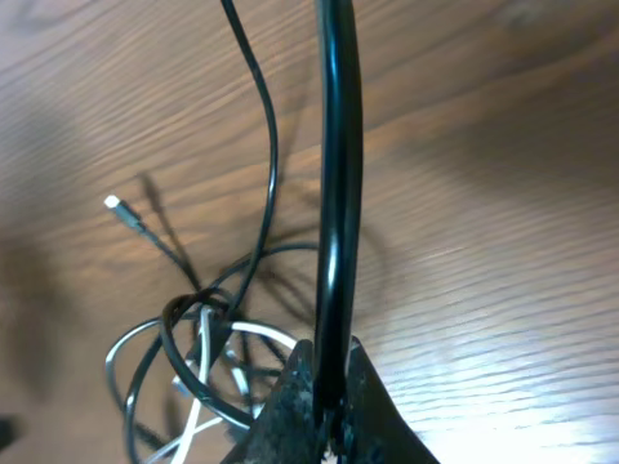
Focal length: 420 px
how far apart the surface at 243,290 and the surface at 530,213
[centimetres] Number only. 16.5
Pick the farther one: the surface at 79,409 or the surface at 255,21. surface at 79,409
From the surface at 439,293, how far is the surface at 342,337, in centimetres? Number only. 15.2
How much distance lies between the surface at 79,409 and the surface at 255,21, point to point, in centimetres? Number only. 30.9
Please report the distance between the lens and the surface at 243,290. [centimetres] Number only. 25.8
